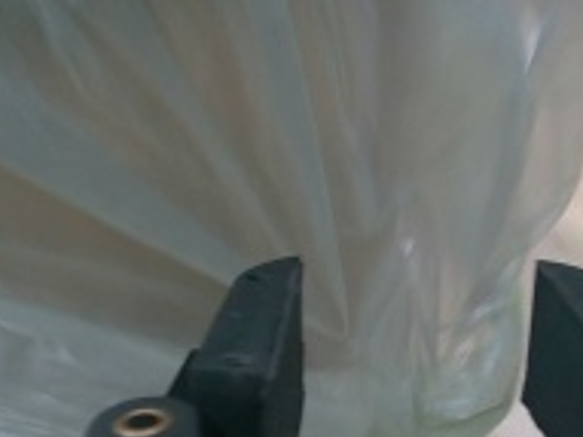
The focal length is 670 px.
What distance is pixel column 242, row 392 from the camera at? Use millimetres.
70 millimetres.
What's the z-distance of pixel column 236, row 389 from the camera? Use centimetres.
7.0 centimetres.
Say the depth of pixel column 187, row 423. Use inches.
2.6 inches.
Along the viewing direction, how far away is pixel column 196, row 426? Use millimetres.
67 millimetres.
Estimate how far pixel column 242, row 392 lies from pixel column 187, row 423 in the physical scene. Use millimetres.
7 millimetres.
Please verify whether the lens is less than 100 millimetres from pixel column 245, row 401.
Yes.
